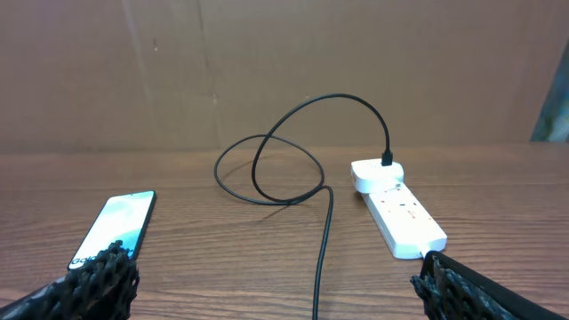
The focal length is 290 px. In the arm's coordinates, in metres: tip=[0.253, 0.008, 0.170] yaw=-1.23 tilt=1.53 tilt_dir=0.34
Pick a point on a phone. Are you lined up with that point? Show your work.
Phone: pixel (121, 222)
Spot straight below the gripper: below the image
Gap right in the image ≈ -0.238 m
Gap up in the image ≈ 0.251 m
Image right, in the arm's axes = (cos(yaw), sin(yaw)) = (cos(-1.23), sin(-1.23)) = (0.334, -0.942)
Image up, in the arm's axes = (-sin(yaw), cos(yaw)) = (0.942, 0.334)
Move = gap right × image right + gap up × image up = -0.238 × (0.334, -0.942) + 0.251 × (0.942, 0.334) = (0.157, 0.308) m
Goal = tip + move = (0.253, 0.008) + (0.157, 0.308) = (0.410, 0.316) m
Distance to move = √(0.157² + 0.308²) = 0.346 m
Lined up (within 0.02 m)? 0.346 ≥ 0.02, so no
